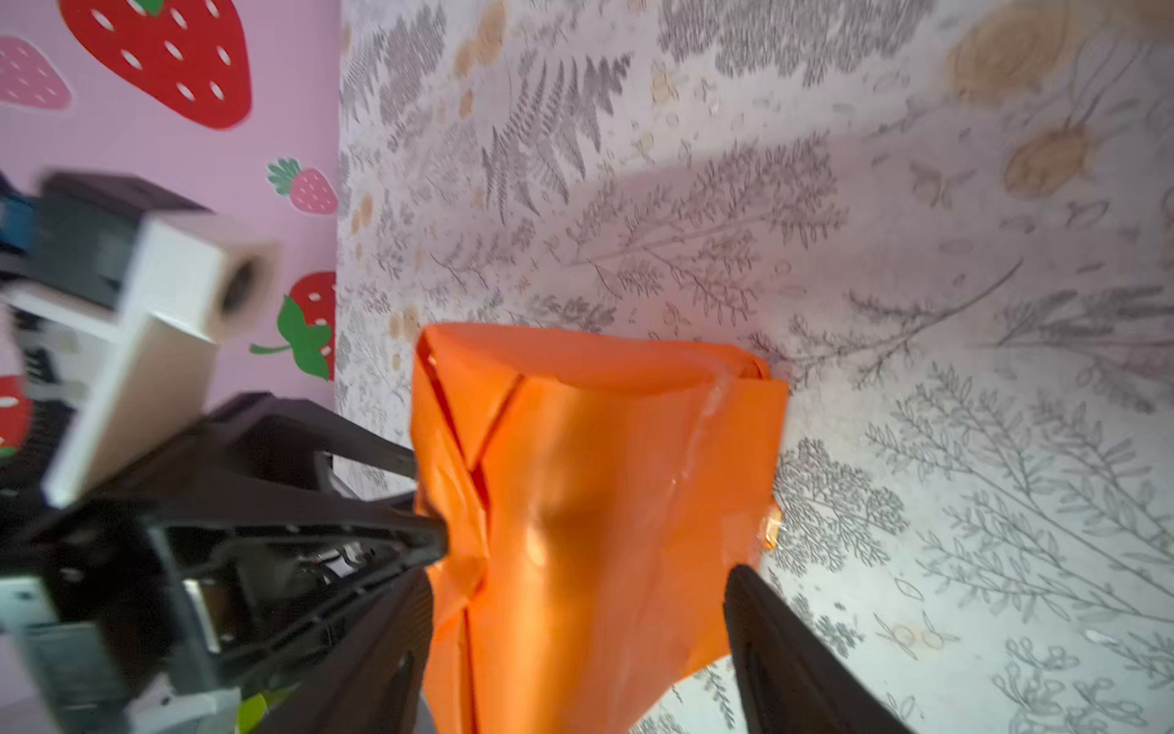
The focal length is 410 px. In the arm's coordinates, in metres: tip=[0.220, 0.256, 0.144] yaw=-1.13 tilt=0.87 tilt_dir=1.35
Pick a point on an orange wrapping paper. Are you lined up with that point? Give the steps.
Orange wrapping paper: pixel (597, 449)
Going straight down, the gripper lands at: (762, 490)
Offset right in the picture ≈ -0.008 m
Offset up in the picture ≈ 0.028 m
Picture right, in the arm's axes = (cos(yaw), sin(yaw)) = (cos(-1.13), sin(-1.13)) = (0.427, -0.904)
Picture up, in the arm's axes = (-sin(yaw), cos(yaw)) = (0.904, 0.427)
Move = offset right * picture right + offset up * picture up = -0.008 * (0.427, -0.904) + 0.028 * (0.904, 0.427) = (0.022, 0.019) m
New position = tip + move = (0.220, 0.256) + (0.022, 0.019) = (0.242, 0.275) m
Length of the move = sqrt(0.022^2 + 0.019^2) = 0.029 m
Lined up (within 0.02 m)? 0.029 >= 0.02, so no
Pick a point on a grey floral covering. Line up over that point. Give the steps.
Grey floral covering: pixel (870, 189)
Going straight down, the gripper lands at: (762, 490)
Offset right in the picture ≈ 0.038 m
Offset up in the picture ≈ 0.118 m
Picture right, in the arm's axes = (cos(yaw), sin(yaw)) = (cos(-1.13), sin(-1.13)) = (0.427, -0.904)
Picture up, in the arm's axes = (-sin(yaw), cos(yaw)) = (0.904, 0.427)
Move = offset right * picture right + offset up * picture up = 0.038 * (0.427, -0.904) + 0.118 * (0.904, 0.427) = (0.123, 0.016) m
New position = tip + move = (0.220, 0.256) + (0.123, 0.016) = (0.343, 0.272) m
Length of the move = sqrt(0.123^2 + 0.016^2) = 0.124 m
Lined up to begin with (within 0.02 m)? 0.124 >= 0.02, so no
